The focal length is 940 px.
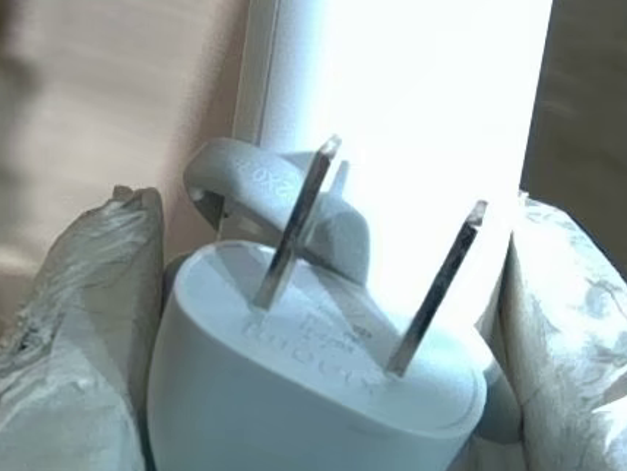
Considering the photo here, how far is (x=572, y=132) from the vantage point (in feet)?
1.32

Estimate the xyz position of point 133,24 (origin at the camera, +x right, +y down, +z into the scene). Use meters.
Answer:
(-0.077, -0.089, 0.399)

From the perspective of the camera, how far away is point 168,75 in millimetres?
417

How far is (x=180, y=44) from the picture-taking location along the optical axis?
41.4 cm

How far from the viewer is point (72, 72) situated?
1.288 feet

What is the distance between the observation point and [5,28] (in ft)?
1.22

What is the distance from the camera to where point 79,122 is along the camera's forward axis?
0.40m

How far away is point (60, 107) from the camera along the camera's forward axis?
15.54 inches

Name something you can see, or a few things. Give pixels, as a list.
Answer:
- white two-pin plug (309, 392)

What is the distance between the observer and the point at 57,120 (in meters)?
0.40
